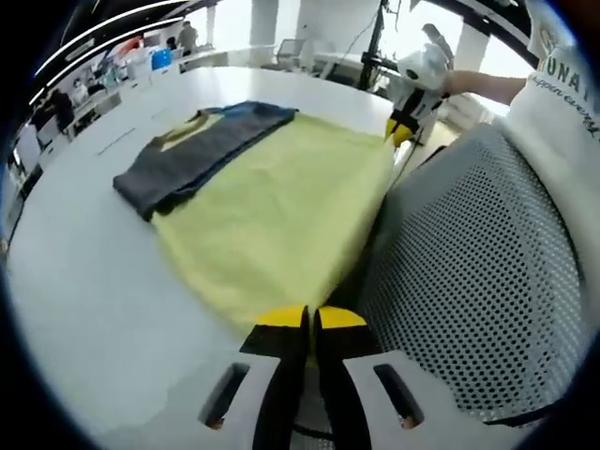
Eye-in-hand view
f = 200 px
### Distance of pixel 442,136 from the lens? A rough figure will do.
239 cm

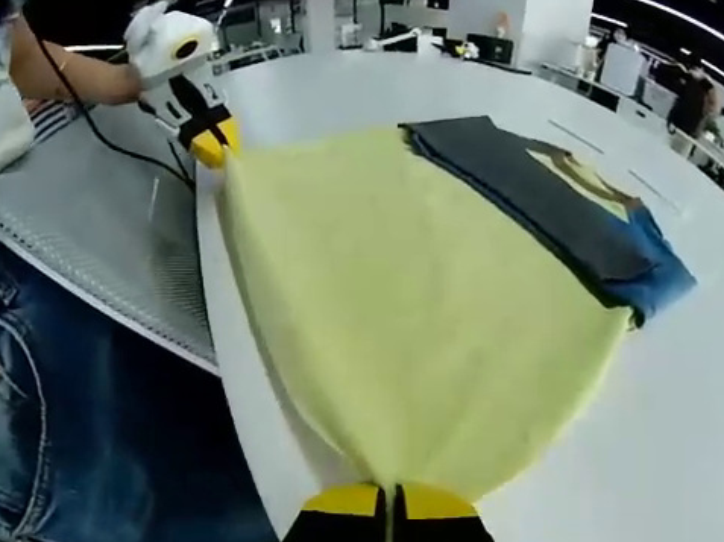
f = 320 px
### Distance of pixel 137,512 from the lens? A rough figure will do.
10 cm

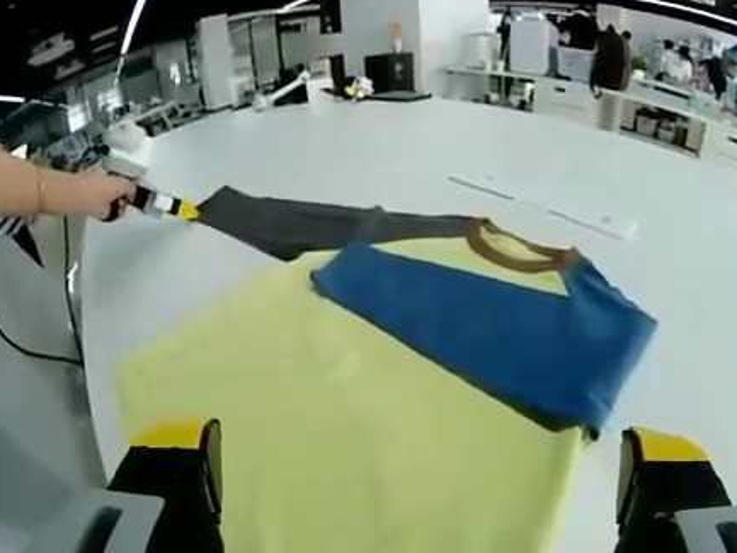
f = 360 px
### Distance of pixel 395,429 from the lens? A rough figure will do.
22 cm

